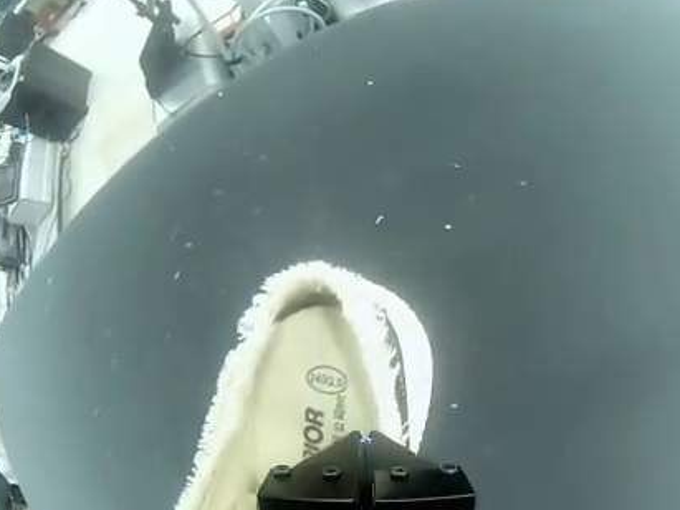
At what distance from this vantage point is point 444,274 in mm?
150

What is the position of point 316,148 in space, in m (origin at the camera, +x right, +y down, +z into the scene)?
(-0.012, -0.056, 0.176)

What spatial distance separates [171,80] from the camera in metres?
0.80

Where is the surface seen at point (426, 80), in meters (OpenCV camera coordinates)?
(0.044, -0.095, 0.166)

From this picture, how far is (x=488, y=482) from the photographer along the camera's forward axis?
0.13m

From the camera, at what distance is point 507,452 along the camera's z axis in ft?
0.42

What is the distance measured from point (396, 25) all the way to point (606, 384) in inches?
8.89

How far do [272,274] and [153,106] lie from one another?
2.976 feet

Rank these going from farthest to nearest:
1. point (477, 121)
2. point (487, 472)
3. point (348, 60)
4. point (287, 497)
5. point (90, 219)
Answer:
point (90, 219) → point (348, 60) → point (477, 121) → point (487, 472) → point (287, 497)

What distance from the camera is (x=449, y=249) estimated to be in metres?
0.15

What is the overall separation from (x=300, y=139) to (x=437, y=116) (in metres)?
0.07

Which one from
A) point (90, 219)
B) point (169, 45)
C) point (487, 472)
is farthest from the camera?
point (169, 45)

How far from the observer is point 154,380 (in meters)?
0.19

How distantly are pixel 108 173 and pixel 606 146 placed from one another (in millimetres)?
1646

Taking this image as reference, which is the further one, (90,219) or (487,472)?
(90,219)

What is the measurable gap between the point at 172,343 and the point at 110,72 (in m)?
2.06

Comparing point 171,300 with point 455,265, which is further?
point 171,300

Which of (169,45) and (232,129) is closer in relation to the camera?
(232,129)

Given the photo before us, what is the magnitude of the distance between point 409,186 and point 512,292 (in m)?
0.07

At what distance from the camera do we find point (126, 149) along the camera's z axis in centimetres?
124.8

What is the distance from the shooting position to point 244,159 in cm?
18.8

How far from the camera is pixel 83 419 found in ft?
0.68

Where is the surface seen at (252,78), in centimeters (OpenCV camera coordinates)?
(-5.6, -11.4, 19.8)
